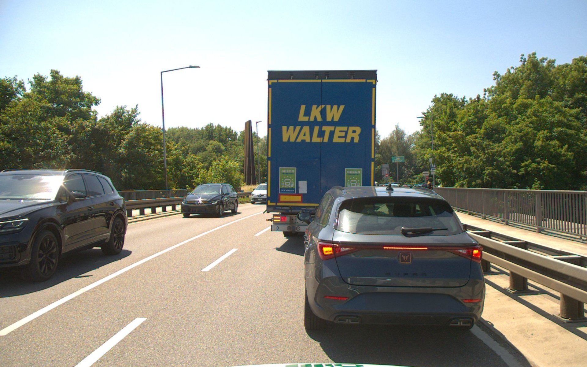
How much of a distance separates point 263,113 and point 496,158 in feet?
116

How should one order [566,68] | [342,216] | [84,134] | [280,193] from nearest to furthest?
[342,216] < [280,193] < [84,134] < [566,68]

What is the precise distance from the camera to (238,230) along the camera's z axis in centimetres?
1599

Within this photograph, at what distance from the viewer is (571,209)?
410 inches

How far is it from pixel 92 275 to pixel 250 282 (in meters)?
2.69

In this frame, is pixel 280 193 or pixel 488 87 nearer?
pixel 280 193

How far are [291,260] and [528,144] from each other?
39723 mm

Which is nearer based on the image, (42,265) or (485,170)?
(42,265)

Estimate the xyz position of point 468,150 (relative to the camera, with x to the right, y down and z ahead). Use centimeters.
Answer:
(1630, -271, 4719)

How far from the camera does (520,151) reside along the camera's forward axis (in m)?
44.5

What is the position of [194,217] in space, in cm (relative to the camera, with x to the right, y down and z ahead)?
(-451, 155, 2148)

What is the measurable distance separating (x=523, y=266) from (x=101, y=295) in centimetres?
534

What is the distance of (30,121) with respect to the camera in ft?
101

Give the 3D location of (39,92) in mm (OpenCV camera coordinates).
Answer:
(-17160, -5539, 32691)

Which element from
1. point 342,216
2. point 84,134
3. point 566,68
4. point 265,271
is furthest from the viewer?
point 566,68

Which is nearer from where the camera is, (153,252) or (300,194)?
(153,252)

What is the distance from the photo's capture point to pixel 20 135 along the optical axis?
94.2 ft

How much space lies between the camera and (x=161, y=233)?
585 inches

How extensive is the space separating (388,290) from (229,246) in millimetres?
8073

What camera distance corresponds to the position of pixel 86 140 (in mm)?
29962

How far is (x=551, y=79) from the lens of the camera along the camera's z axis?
60.7 meters

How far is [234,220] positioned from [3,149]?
15.7 meters

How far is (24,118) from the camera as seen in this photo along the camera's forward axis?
2862 centimetres
